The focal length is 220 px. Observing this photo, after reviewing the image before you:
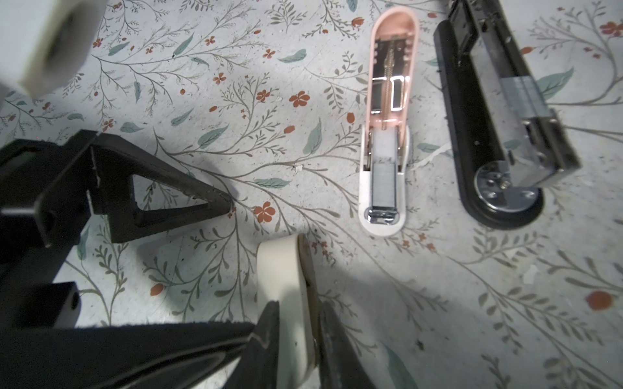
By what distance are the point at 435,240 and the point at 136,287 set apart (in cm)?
20.5

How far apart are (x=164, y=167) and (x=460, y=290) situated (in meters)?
0.181

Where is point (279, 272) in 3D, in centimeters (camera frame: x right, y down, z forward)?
(-1.0, 3.8, 10.8)

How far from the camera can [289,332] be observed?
0.094 m

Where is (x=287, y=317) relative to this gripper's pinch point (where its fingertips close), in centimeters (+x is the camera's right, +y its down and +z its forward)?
(-0.5, 0.3, 0.3)

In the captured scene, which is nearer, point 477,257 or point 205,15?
point 477,257

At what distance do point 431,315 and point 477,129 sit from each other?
0.107 meters

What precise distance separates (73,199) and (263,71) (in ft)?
0.556

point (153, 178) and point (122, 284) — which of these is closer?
point (153, 178)

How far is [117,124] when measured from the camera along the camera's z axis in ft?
0.765

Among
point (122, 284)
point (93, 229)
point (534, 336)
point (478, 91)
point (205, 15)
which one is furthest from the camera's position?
point (205, 15)

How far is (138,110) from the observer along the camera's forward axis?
23.3 cm

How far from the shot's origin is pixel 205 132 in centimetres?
19.9

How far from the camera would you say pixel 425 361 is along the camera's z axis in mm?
109

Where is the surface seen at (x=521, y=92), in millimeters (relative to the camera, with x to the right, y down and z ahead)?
(114, -46, 112)

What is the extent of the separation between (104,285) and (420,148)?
9.86 inches

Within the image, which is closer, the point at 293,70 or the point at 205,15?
the point at 293,70

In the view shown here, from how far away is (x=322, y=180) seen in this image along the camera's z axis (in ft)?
0.512

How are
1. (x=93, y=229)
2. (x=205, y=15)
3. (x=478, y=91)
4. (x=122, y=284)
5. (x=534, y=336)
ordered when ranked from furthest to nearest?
(x=205, y=15)
(x=93, y=229)
(x=122, y=284)
(x=478, y=91)
(x=534, y=336)

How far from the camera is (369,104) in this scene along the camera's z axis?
12.5 centimetres

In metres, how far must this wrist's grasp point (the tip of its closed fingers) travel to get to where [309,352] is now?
0.015

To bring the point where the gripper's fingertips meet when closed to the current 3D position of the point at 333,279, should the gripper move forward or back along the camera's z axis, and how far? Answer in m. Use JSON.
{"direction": "forward", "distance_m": 0.038}

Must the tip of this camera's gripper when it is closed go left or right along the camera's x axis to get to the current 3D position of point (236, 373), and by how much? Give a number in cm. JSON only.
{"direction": "left", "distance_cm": 1.6}

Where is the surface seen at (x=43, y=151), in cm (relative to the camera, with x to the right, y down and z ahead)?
(-12.0, -1.6, 10.2)

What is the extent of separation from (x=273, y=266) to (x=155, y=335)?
0.053m

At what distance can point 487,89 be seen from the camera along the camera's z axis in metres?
0.125

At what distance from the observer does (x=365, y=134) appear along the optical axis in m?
0.132
